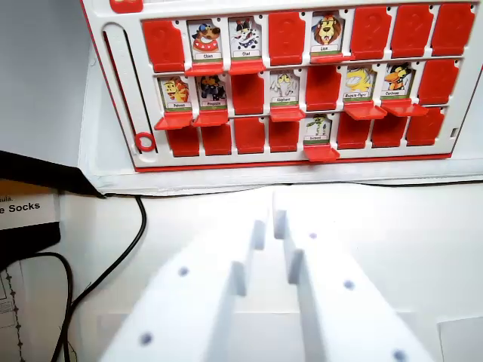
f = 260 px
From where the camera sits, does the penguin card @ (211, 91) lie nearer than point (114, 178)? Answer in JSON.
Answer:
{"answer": true}
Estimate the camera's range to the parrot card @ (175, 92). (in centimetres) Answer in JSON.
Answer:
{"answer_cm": 23.7}
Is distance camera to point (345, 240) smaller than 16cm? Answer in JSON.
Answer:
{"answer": false}
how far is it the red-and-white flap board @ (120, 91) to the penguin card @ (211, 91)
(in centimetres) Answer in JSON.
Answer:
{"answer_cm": 8.0}
